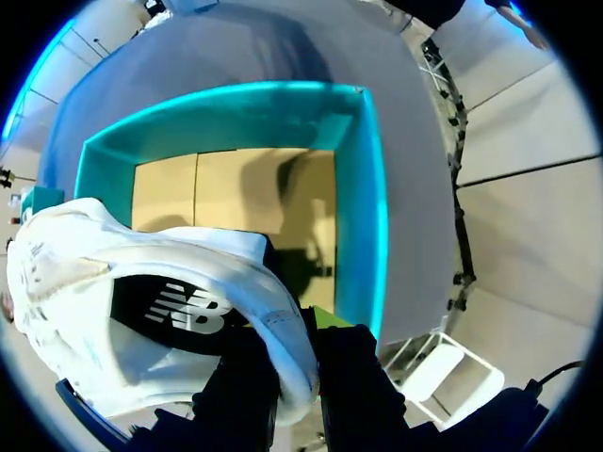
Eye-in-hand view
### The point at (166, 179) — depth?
26.8 cm.

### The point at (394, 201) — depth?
28.9 cm.

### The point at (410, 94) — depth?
28.9 cm.

